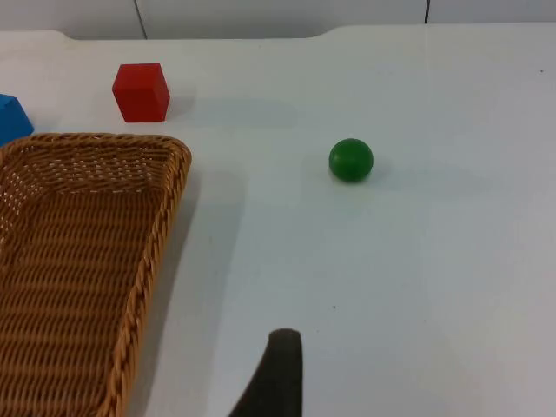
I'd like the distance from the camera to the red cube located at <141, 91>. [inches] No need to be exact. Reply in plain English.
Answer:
The camera is 24 inches from the red cube located at <141, 91>.
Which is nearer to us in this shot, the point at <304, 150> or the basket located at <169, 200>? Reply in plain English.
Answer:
The basket located at <169, 200>, by the look of it.
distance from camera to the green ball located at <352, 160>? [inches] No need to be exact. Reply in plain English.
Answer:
Maybe 20 inches.
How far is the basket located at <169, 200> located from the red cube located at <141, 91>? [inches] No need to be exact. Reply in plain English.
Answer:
My estimate is 8 inches.
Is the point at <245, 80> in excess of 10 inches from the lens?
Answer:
yes
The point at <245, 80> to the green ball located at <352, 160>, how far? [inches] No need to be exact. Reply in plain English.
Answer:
Roughly 9 inches in a straight line.
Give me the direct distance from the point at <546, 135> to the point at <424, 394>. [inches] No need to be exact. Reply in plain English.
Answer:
~13 inches
